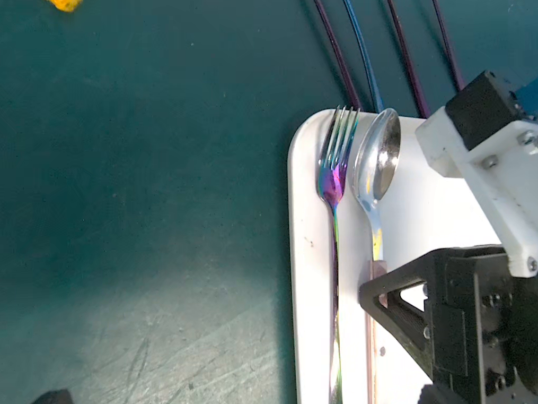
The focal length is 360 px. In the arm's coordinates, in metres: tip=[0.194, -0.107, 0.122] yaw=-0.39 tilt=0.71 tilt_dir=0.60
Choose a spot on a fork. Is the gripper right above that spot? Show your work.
Fork: at (333, 165)
Where the gripper would land: (161, 298)
Gap right in the picture ≈ 0.107 m
Gap up in the picture ≈ 0.073 m
Picture right, in the arm's axes = (cos(yaw), sin(yaw)) = (cos(-0.39), sin(-0.39)) = (0.925, -0.380)
Picture up, in the arm's axes = (-sin(yaw), cos(yaw)) = (0.380, 0.925)
Move = gap right · picture right + gap up · picture up = 0.107 · (0.925, -0.380) + 0.073 · (0.380, 0.925) = (0.127, 0.027) m
New position = tip + move = (0.194, -0.107) + (0.127, 0.027) = (0.321, -0.080) m
Distance to move = √(0.127² + 0.027²) = 0.130 m
Lined up (within 0.02 m)? 0.130 ≥ 0.02, so no
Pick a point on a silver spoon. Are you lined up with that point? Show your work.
Silver spoon: at (378, 152)
Where the gripper would land: (161, 298)
Gap right in the picture ≈ 0.135 m
Gap up in the picture ≈ 0.082 m
Picture right, in the arm's axes = (cos(yaw), sin(yaw)) = (cos(-0.39), sin(-0.39)) = (0.925, -0.380)
Picture up, in the arm's axes = (-sin(yaw), cos(yaw)) = (0.380, 0.925)
Move = gap right · picture right + gap up · picture up = 0.135 · (0.925, -0.380) + 0.082 · (0.380, 0.925) = (0.156, 0.025) m
New position = tip + move = (0.194, -0.107) + (0.156, 0.025) = (0.350, -0.082) m
Distance to move = √(0.156² + 0.025²) = 0.158 m
Lined up (within 0.02 m)? 0.158 ≥ 0.02, so no
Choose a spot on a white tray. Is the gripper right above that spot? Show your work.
White tray: at (431, 215)
Where the gripper would land: (161, 298)
Gap right in the picture ≈ 0.209 m
Gap up in the picture ≈ 0.043 m
Picture right, in the arm's axes = (cos(yaw), sin(yaw)) = (cos(-0.39), sin(-0.39)) = (0.925, -0.380)
Picture up, in the arm's axes = (-sin(yaw), cos(yaw)) = (0.380, 0.925)
Move = gap right · picture right + gap up · picture up = 0.209 · (0.925, -0.380) + 0.043 · (0.380, 0.925) = (0.210, -0.040) m
New position = tip + move = (0.194, -0.107) + (0.210, -0.040) = (0.404, -0.147) m
Distance to move = √(0.210² + (-0.040)²) = 0.214 m
Lined up (within 0.02 m)? 0.214 ≥ 0.02, so no
